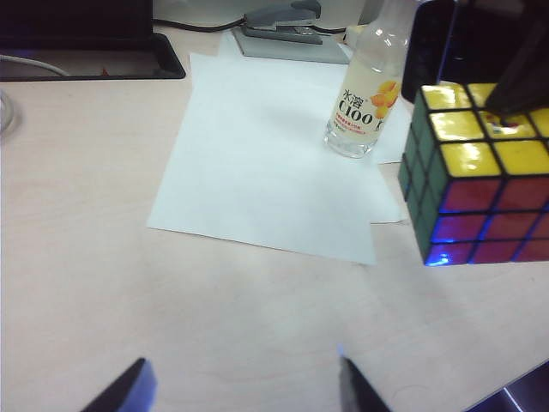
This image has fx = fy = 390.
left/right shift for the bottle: Right by 3.9 inches.
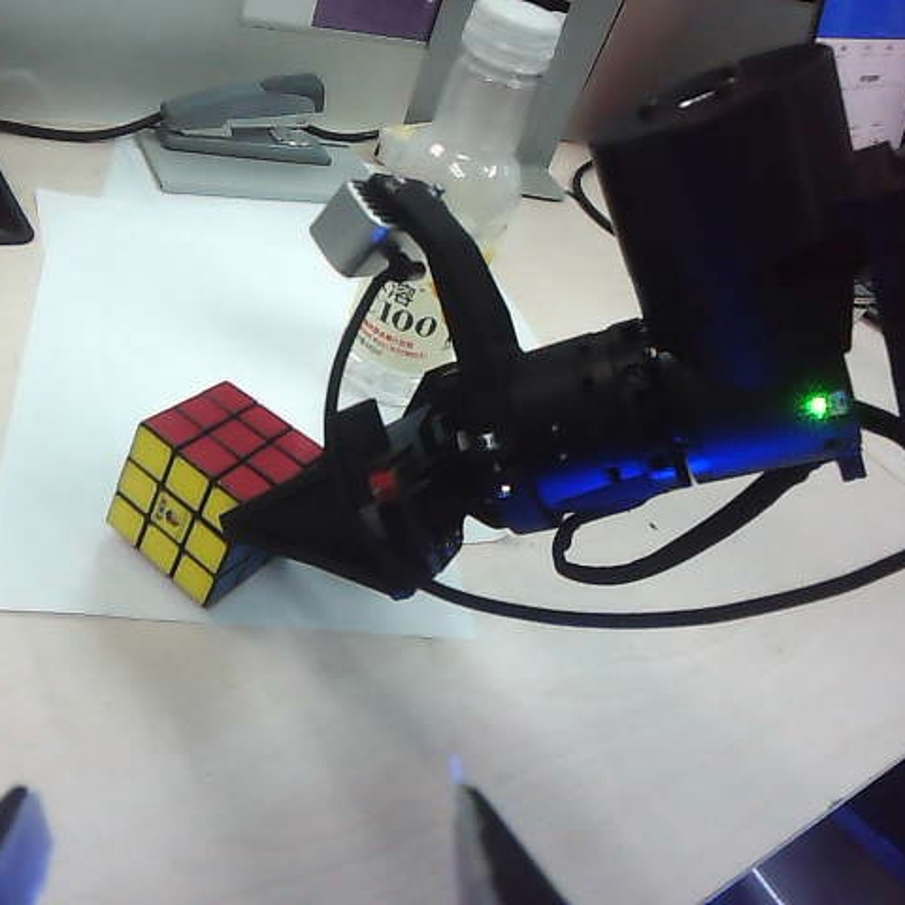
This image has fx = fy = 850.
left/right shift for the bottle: Right by 2.8 inches.
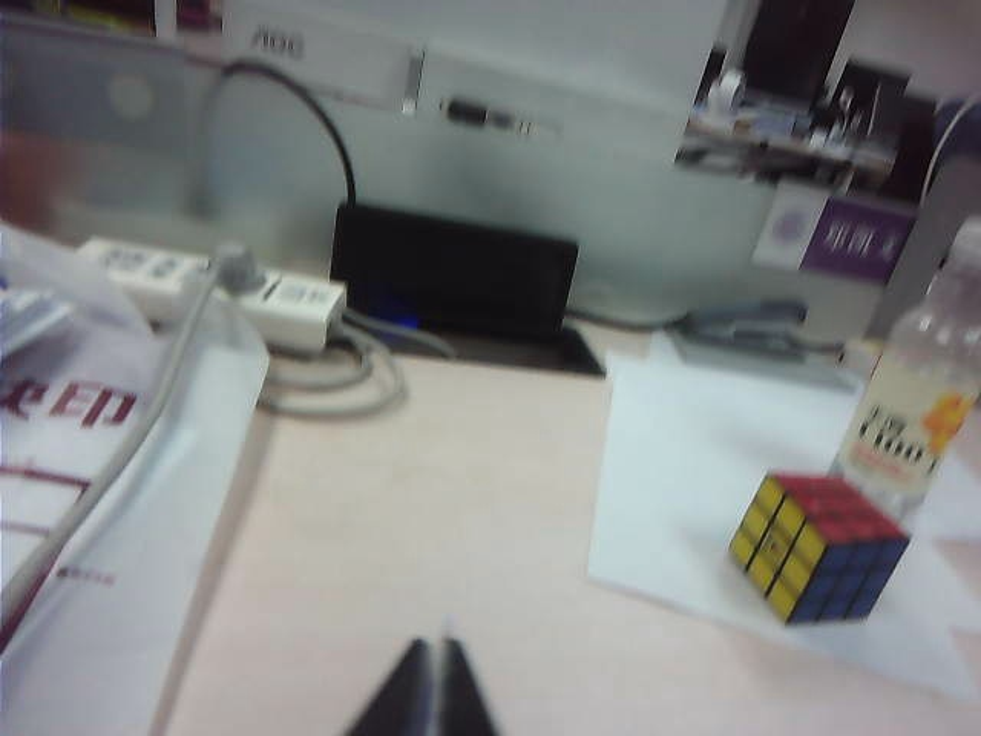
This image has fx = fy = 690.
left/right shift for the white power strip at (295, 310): Left by 5.8 inches.
